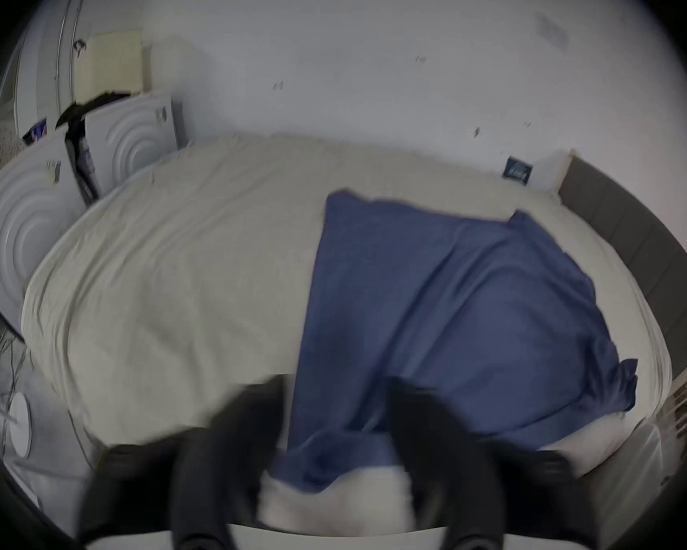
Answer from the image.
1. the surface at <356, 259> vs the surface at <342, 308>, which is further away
surface at <356, 259>
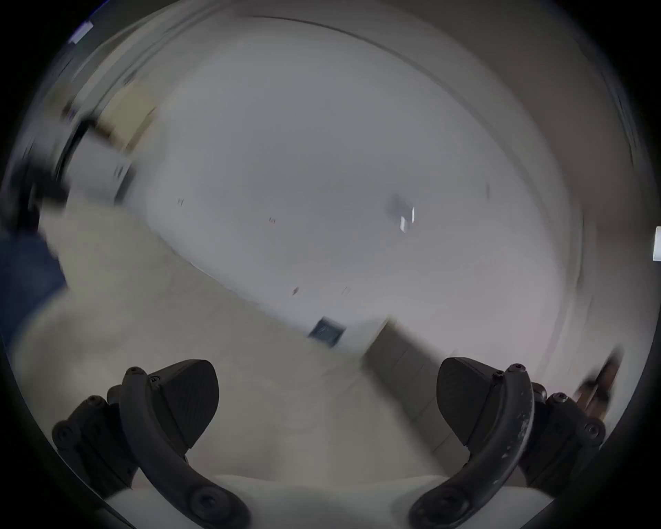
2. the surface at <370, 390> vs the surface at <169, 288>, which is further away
surface at <370, 390>
